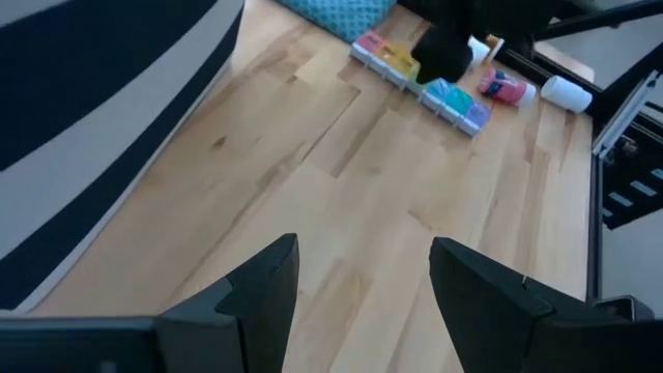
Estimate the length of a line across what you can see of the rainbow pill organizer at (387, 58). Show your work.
True size ≈ 22.2 cm
Edge pixels: (358, 39), (484, 125)
Size in the image = sqrt((484 - 358)^2 + (125 - 39)^2) = 153 px
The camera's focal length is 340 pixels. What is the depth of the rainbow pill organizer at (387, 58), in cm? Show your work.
Distance from the camera = focal length * true size / size in the image = 340 * 22.2 / 153 = 49.3 cm
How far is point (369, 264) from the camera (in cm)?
33.3
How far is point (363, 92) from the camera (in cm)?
46.4
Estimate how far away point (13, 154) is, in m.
0.155
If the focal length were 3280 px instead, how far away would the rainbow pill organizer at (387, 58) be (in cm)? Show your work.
Distance from the camera = focal length * true size / size in the image = 3280 * 22.2 / 153 = 475.9 cm
